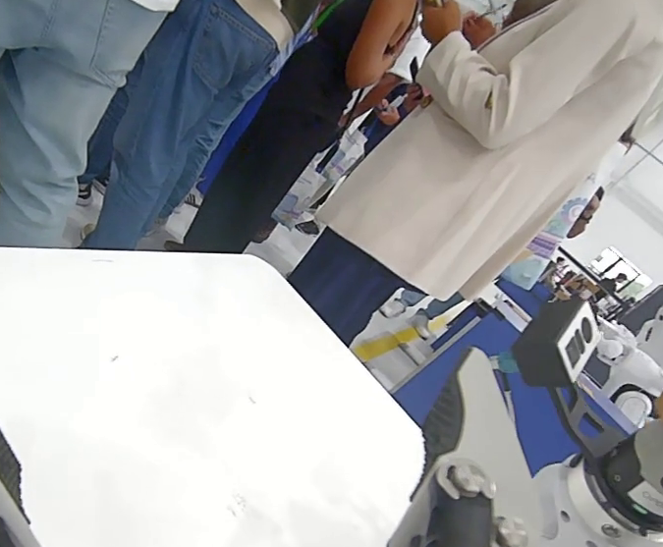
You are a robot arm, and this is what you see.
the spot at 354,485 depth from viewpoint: 49.9cm
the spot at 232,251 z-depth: 188.8cm
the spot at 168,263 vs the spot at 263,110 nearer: the spot at 168,263
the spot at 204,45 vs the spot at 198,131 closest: the spot at 204,45
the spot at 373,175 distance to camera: 111.7cm
